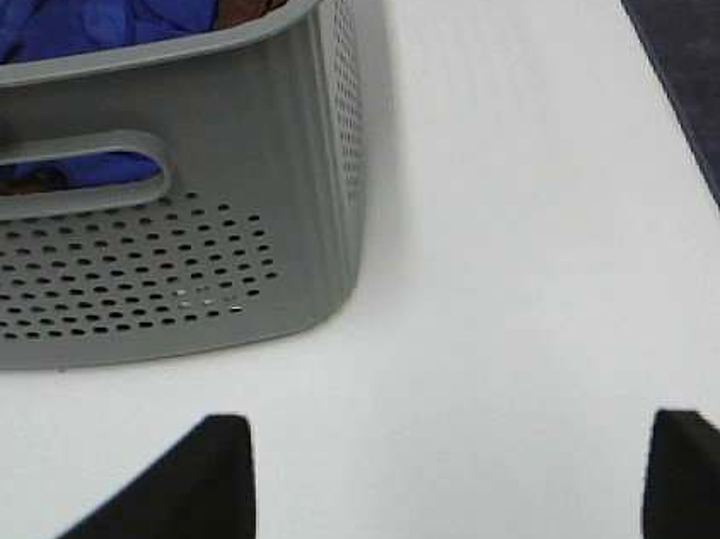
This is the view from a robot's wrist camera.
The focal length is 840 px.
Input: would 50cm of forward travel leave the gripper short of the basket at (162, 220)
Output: nope
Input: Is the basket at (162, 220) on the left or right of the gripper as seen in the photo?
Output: left
